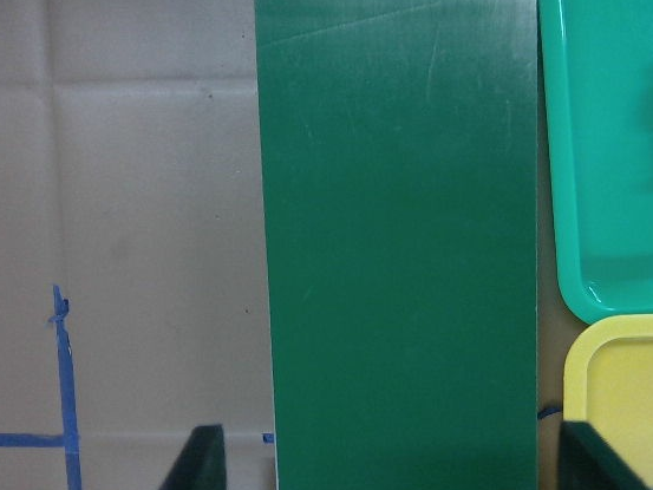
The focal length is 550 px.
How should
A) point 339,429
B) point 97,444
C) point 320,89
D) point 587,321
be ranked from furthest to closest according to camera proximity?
point 97,444 > point 587,321 > point 339,429 > point 320,89

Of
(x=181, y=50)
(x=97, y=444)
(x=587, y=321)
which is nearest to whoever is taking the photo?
(x=587, y=321)

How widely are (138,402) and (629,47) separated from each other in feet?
1.34

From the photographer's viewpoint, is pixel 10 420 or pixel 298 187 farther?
pixel 10 420

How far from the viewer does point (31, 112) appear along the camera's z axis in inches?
14.89

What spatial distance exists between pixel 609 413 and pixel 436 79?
257mm

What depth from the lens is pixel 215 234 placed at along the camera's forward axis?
37.8 cm

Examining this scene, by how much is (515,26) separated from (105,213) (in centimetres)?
28.6

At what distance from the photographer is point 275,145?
0.29 m

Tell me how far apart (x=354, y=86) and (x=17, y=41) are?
245mm

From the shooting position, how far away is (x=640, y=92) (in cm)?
34.1

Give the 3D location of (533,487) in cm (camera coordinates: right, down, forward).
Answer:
(11.8, 13.8, 30.8)

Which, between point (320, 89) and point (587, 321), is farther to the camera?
point (587, 321)

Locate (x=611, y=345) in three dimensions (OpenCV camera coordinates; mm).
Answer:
(191, 68, 359)

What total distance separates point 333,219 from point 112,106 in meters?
0.18

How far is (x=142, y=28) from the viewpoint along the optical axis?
1.200 ft

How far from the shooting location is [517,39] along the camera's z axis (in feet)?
0.92

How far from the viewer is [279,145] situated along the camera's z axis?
29.5cm

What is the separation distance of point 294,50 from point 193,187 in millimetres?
131

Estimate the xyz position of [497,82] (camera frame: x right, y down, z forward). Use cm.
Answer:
(9.1, -8.6, 28.3)

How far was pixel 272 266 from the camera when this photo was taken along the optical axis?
303 mm

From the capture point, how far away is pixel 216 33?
362mm

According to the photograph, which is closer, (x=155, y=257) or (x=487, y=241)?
(x=487, y=241)
